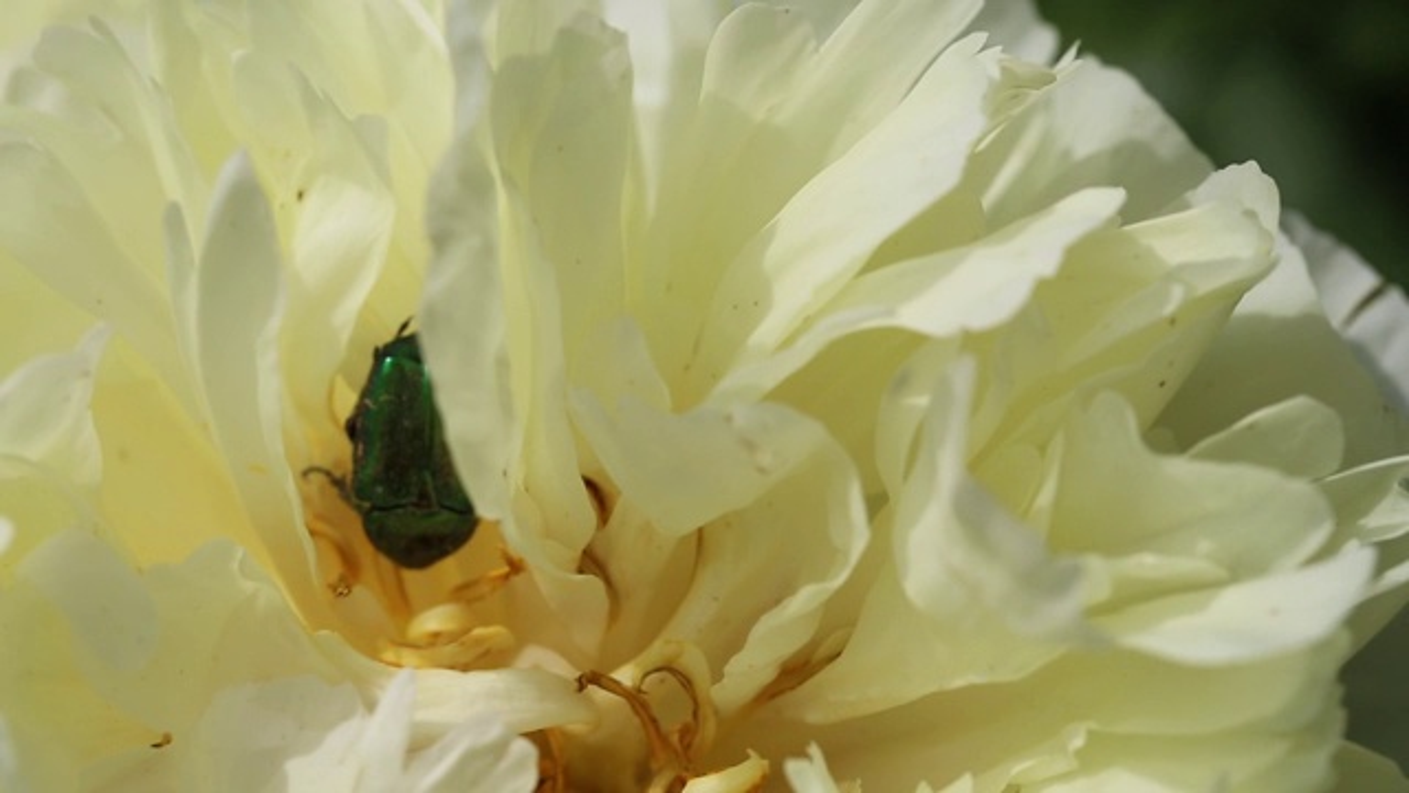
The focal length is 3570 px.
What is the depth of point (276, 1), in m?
0.255
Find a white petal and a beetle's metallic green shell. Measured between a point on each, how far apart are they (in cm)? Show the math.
White petal: pixel (247, 368), depth ≈ 24.6 cm
Beetle's metallic green shell: pixel (406, 463), depth ≈ 25.9 cm
Offset across the image ≈ 1.2 cm
Depth offset = 25.9 − 24.6 = 1.3 cm
Distance = √(offset across the image² + depth offset²) = √(1.2² + 1.3²) = 1.8 cm
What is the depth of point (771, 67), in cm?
25.9
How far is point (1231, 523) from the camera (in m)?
0.240
